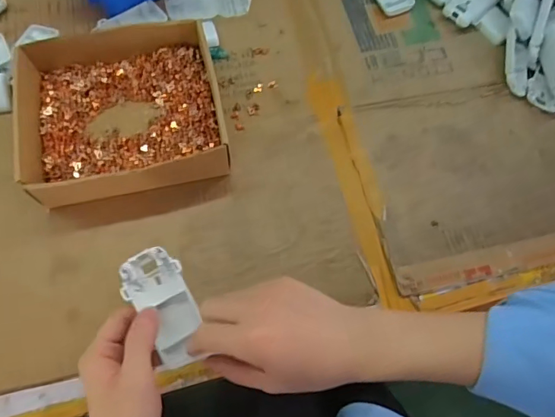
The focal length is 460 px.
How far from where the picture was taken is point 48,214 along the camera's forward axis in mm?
502

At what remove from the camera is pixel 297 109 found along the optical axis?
54.8cm

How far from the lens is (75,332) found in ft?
1.529

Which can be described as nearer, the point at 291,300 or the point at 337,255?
the point at 291,300

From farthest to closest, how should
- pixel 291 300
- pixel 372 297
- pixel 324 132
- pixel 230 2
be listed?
pixel 230 2, pixel 324 132, pixel 372 297, pixel 291 300

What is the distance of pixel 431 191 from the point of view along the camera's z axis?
523 mm

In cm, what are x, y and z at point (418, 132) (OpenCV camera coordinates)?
(16.7, -9.1, 54.6)

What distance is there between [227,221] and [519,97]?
0.384m

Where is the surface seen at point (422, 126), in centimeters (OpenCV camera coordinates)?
(17.3, -9.8, 54.7)

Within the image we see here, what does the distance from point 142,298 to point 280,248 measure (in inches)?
6.66

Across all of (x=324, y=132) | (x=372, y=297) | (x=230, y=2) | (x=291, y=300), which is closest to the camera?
(x=291, y=300)

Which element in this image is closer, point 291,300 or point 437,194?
point 291,300

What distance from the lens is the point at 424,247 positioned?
1.638 feet

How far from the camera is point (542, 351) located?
0.316 metres

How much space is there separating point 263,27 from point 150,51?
154 millimetres

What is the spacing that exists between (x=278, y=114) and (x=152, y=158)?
0.514 feet

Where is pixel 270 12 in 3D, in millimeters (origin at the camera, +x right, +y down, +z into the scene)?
(-10, -263, 606)

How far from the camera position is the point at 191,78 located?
534 mm

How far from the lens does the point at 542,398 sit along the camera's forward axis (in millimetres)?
334

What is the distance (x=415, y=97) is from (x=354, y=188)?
14.6 cm

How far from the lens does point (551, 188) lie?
0.527 m

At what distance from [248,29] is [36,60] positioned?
0.258 m

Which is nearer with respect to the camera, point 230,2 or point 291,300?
point 291,300
